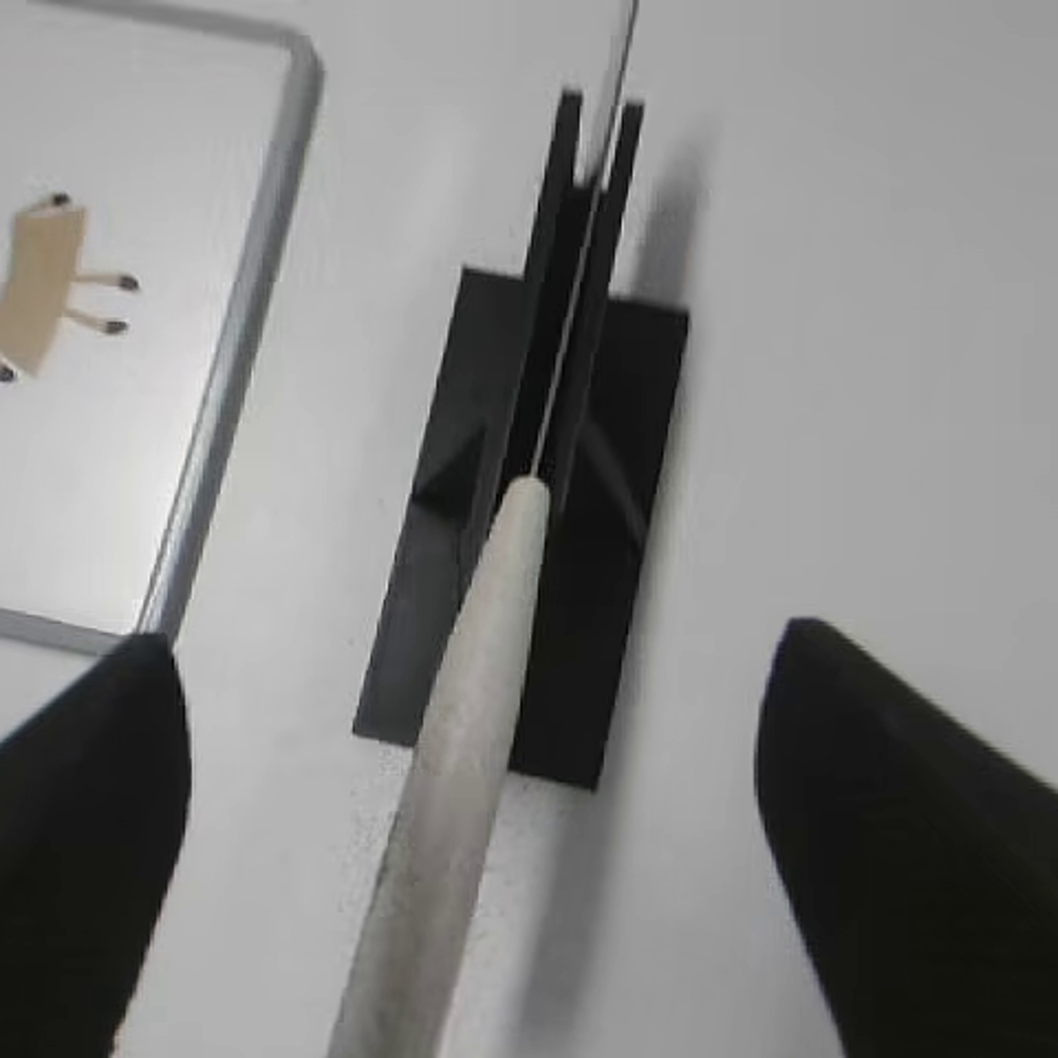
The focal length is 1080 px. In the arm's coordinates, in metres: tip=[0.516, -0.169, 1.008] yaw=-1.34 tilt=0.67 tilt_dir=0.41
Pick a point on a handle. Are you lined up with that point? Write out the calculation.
Handle: at (461, 728)
Where the gripper would land, going straight down: (565, 729)
Gap right in the picture: about -0.013 m
Gap up in the picture: about -0.001 m
Picture right, in the arm's axes = (cos(yaw), sin(yaw)) = (cos(-1.34), sin(-1.34)) = (0.229, -0.973)
Picture up, in the arm's axes = (-sin(yaw), cos(yaw)) = (0.973, 0.229)
Move = gap right * picture right + gap up * picture up = -0.013 * (0.229, -0.973) + (-0.001) * (0.973, 0.229) = (-0.004, 0.012) m
New position = tip + move = (0.516, -0.169) + (-0.004, 0.012) = (0.512, -0.157) m
Length of the move = sqrt((-0.004)^2 + 0.012^2) = 0.013 m
Lined up (within 0.02 m)? 0.013 < 0.02, so yes
